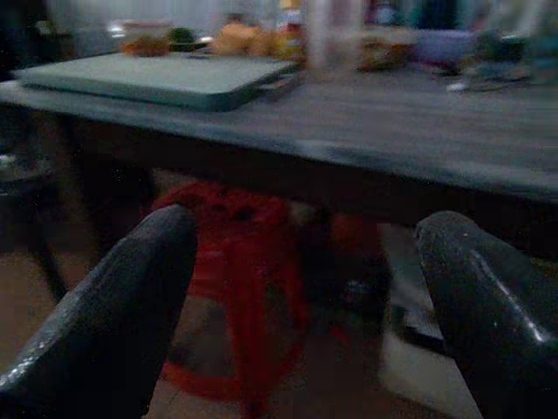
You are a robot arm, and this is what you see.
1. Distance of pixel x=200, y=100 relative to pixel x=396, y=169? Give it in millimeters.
262
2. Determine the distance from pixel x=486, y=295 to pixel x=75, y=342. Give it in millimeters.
74
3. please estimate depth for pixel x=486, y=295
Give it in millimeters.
68
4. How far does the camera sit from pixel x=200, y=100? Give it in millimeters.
450
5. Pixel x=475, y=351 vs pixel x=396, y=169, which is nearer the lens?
pixel x=475, y=351
